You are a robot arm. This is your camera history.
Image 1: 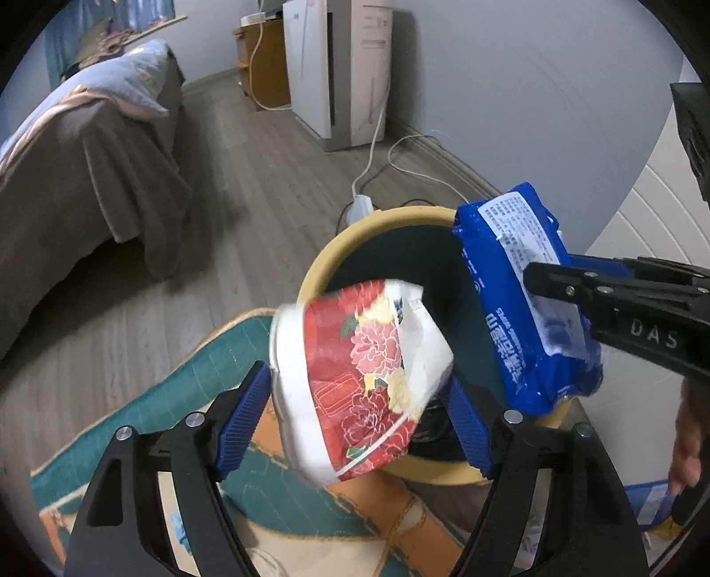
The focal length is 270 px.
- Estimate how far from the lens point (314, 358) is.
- 10.7cm
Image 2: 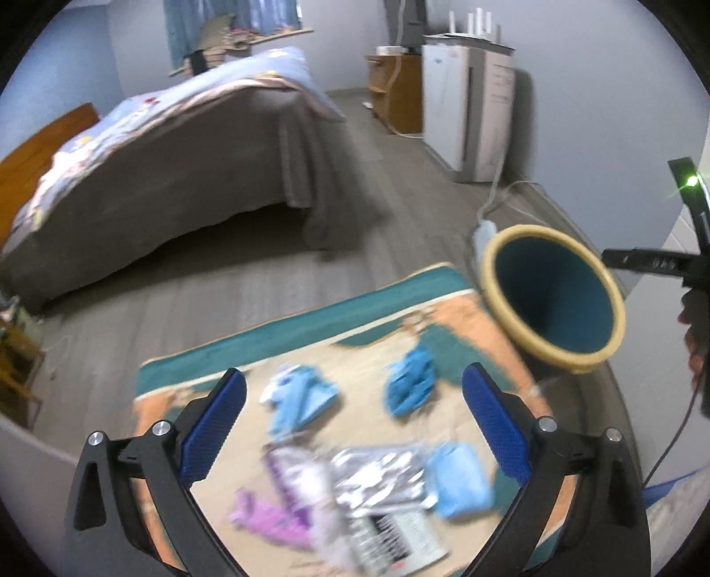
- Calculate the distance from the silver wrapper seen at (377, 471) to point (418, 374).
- 10.0cm
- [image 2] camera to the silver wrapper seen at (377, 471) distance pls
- 20.1cm
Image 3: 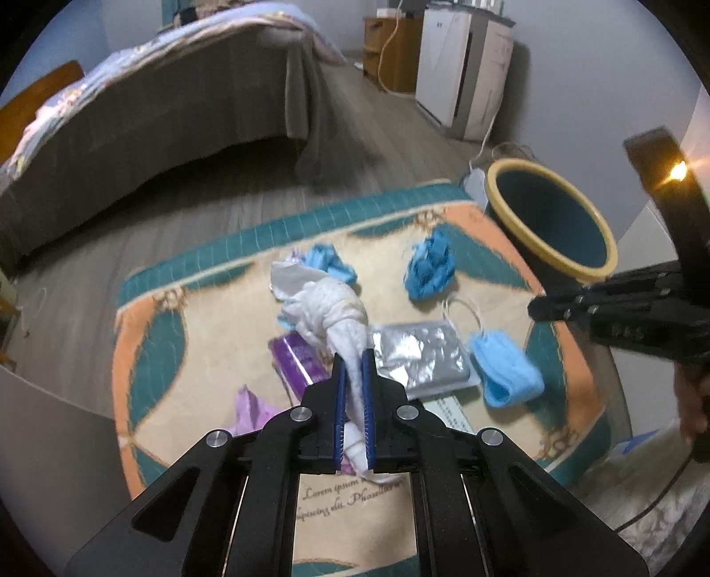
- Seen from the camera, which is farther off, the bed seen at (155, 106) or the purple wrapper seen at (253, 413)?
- The bed
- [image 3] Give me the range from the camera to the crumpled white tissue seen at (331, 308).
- 13.5cm
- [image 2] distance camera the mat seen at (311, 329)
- 32.4cm
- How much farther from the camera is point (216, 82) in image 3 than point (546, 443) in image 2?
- 40.2cm
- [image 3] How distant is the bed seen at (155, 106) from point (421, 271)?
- 77.8cm
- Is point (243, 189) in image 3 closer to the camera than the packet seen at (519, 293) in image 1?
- No
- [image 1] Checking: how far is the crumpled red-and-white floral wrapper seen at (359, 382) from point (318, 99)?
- 85.8cm
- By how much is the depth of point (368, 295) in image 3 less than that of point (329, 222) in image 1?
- 35.2cm
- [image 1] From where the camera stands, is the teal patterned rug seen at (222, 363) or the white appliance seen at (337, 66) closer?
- The teal patterned rug
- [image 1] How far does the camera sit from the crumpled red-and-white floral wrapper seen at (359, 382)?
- 9.8cm
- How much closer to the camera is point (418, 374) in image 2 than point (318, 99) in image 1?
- 42.4cm
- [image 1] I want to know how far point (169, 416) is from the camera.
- 16.8cm
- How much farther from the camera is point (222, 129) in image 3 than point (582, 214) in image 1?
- 15.4cm
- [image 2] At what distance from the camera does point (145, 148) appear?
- 50.1cm
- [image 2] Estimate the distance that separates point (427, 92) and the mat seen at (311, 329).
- 112.6cm
